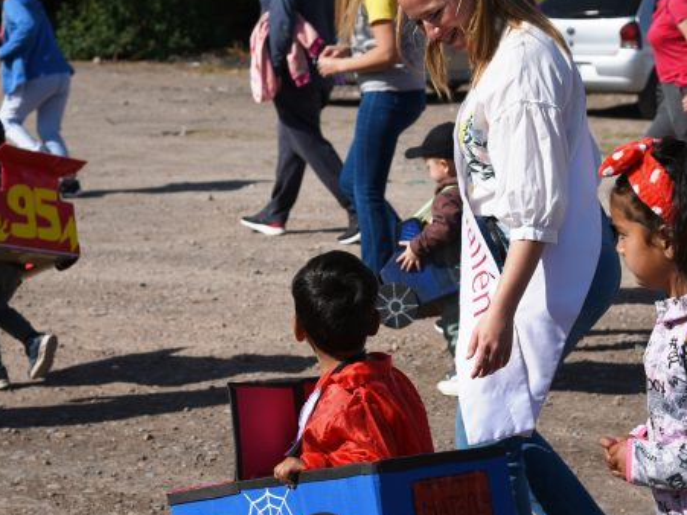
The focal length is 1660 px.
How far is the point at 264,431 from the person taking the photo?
13.2 ft

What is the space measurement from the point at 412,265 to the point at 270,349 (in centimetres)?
150

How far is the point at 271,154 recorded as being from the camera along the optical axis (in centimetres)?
1585

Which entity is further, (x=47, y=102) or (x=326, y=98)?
(x=47, y=102)

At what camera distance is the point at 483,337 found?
397 cm

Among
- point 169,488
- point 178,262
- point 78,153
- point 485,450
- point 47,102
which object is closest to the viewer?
point 485,450

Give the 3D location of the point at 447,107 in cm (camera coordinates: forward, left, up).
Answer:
(2023, -126, 183)

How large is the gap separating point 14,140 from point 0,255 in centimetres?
650

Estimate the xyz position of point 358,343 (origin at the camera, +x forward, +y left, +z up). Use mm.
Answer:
(4002, -37, -208)

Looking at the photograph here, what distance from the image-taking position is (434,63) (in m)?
4.64

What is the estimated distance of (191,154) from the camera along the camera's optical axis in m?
16.1

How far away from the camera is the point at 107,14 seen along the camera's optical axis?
1166 inches

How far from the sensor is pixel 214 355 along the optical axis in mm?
8102

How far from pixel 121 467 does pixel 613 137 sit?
37.7 ft

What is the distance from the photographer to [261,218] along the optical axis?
11.3m

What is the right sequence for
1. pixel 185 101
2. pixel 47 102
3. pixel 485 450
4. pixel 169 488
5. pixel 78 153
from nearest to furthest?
1. pixel 485 450
2. pixel 169 488
3. pixel 47 102
4. pixel 78 153
5. pixel 185 101

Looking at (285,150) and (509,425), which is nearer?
(509,425)

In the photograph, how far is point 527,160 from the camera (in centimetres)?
398

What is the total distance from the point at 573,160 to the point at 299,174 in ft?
22.9

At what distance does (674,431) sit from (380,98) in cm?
502

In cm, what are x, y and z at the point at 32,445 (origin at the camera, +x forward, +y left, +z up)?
(662, 124, -75)

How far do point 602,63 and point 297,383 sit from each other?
50.3 ft
